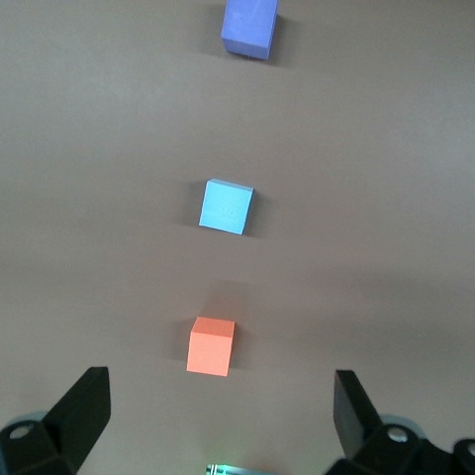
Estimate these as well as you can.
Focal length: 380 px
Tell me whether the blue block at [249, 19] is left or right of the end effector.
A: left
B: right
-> B: right
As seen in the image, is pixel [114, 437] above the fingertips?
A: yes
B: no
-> B: no
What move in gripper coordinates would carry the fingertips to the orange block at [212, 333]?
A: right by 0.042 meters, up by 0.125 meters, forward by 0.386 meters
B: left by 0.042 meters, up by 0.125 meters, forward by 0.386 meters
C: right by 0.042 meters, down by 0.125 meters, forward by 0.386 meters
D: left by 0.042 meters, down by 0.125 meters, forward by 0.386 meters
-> D: left by 0.042 meters, down by 0.125 meters, forward by 0.386 meters
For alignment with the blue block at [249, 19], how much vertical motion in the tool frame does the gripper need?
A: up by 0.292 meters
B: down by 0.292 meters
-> A: up by 0.292 meters
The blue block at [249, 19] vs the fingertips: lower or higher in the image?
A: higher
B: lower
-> A: higher
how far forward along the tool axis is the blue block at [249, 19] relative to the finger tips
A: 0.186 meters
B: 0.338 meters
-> B: 0.338 meters
